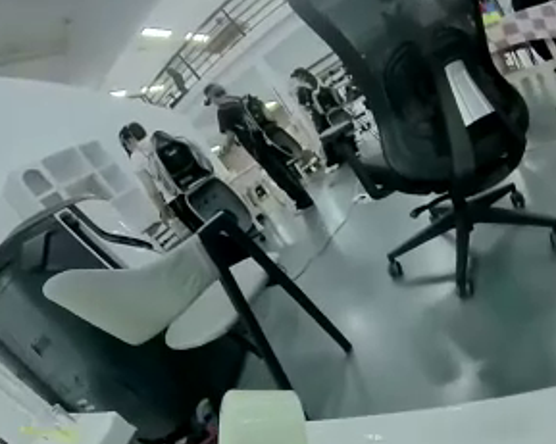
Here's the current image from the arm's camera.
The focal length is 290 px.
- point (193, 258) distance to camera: 627 millimetres
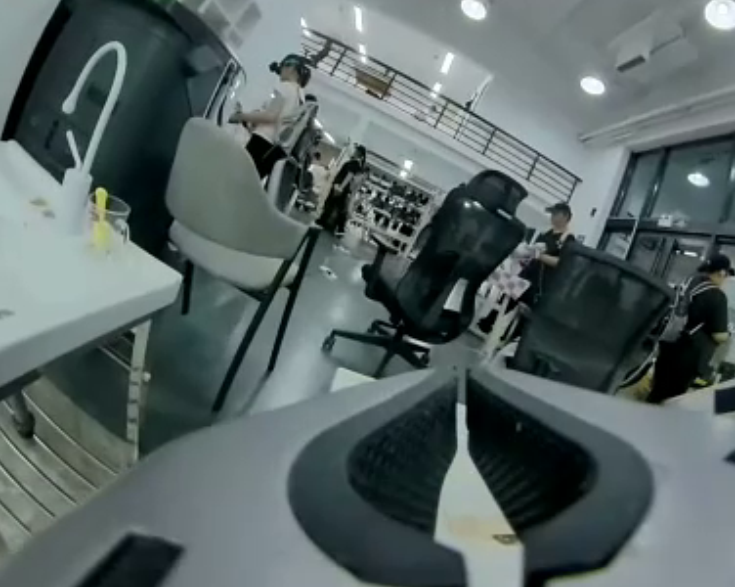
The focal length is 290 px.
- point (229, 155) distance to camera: 658 millimetres
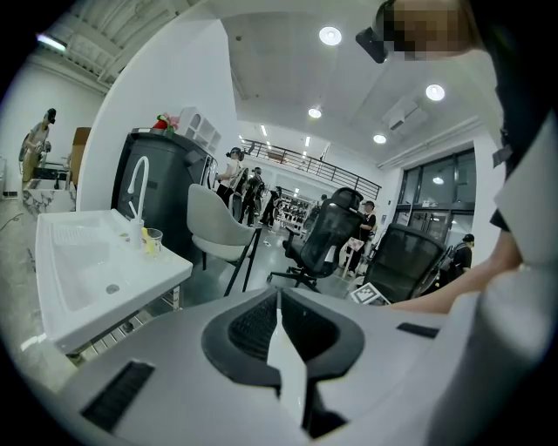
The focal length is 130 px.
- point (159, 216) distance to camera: 636 millimetres
